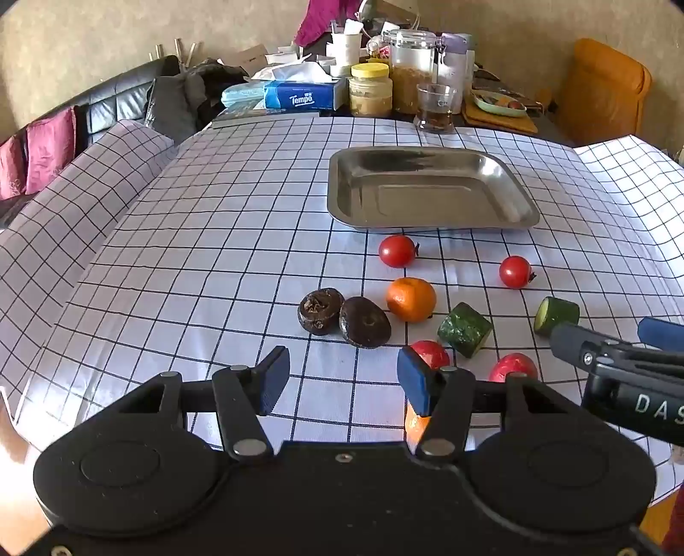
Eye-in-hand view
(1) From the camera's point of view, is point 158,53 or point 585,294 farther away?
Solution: point 158,53
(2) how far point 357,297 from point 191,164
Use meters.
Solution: about 0.444 m
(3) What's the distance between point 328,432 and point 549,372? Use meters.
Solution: about 0.197 m
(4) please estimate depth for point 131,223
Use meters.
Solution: about 0.402 m
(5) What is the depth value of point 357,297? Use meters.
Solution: about 0.260 m
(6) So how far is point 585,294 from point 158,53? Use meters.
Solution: about 2.183 m
